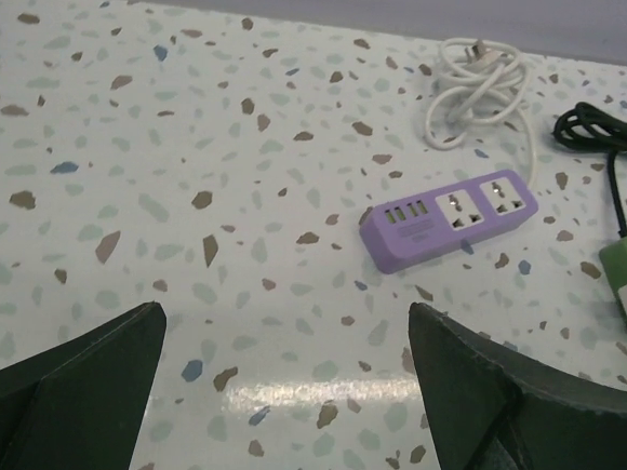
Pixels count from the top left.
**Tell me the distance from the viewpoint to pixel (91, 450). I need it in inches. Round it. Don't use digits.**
four inches

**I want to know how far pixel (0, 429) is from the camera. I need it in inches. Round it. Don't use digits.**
three inches

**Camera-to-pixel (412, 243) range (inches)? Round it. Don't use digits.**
thirteen inches

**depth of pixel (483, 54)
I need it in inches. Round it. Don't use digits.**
eighteen inches

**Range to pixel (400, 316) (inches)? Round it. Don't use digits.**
thirteen inches

